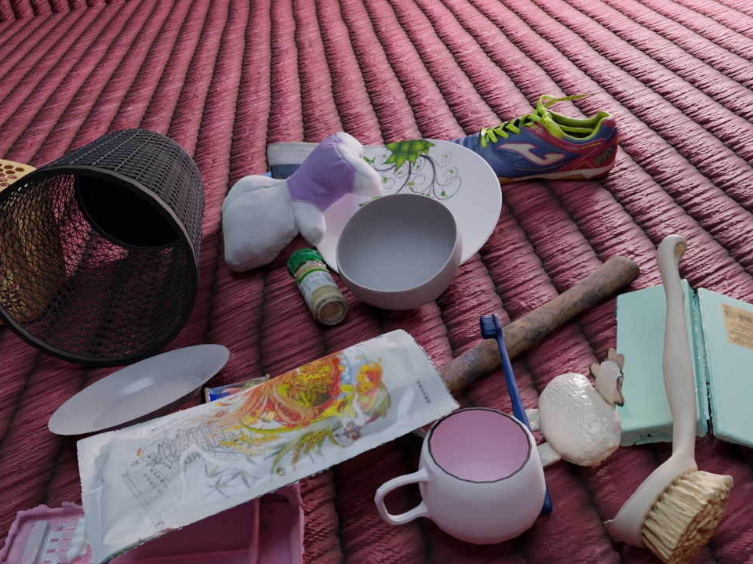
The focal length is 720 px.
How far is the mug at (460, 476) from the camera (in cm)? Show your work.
Opposite edges: (376, 491), (546, 490)
Physical size ≈ 12.2 cm
Size in the image = √((546 - 376)² + (491 - 490)²) = 170 px
Depth = focal length · physical size / size in the image = 720 · 12.2 / 170 = 51.7 cm
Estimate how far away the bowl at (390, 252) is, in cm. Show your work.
Opposite edges: (335, 252), (461, 252)
Physical size ≈ 13.6 cm
Size in the image = 461 - 335 = 126 px
Depth = focal length · physical size / size in the image = 720 · 13.6 / 126 = 77.7 cm
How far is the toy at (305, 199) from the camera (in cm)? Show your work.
Opposite edges: (224, 253), (380, 177)
Physical size ≈ 21.0 cm
Size in the image = √((380 - 224)² + (253 - 177)²) = 174 px
Depth = focal length · physical size / size in the image = 720 · 21.0 / 174 = 86.9 cm
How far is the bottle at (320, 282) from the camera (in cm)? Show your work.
Opposite edges: (297, 250), (338, 323)
Physical size ≈ 9.2 cm
Size in the image = √((338 - 297)² + (323 - 250)²) = 84 px
Depth = focal length · physical size / size in the image = 720 · 9.2 / 84 = 78.9 cm
